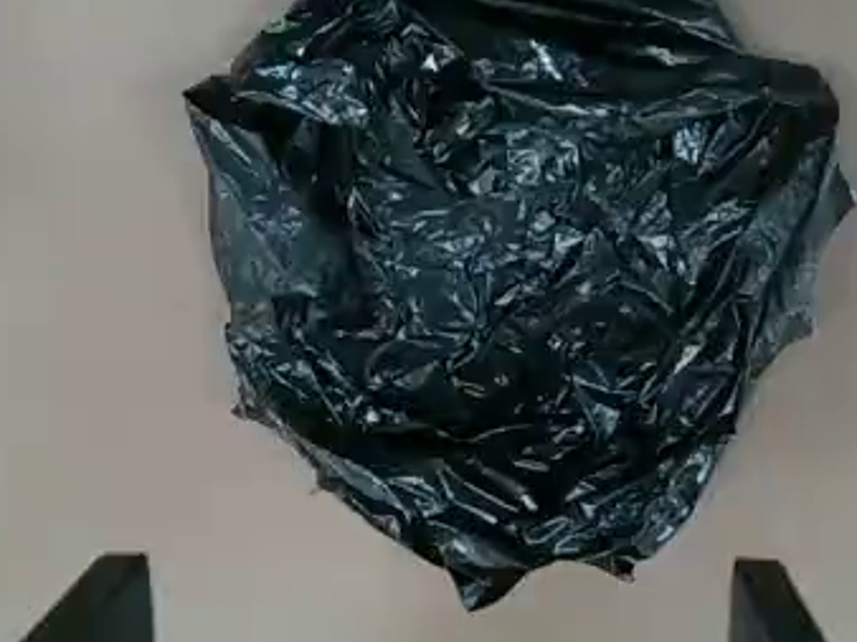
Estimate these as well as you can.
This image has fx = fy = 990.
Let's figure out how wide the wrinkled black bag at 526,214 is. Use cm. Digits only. 32.2
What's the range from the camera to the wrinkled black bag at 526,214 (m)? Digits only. 0.544
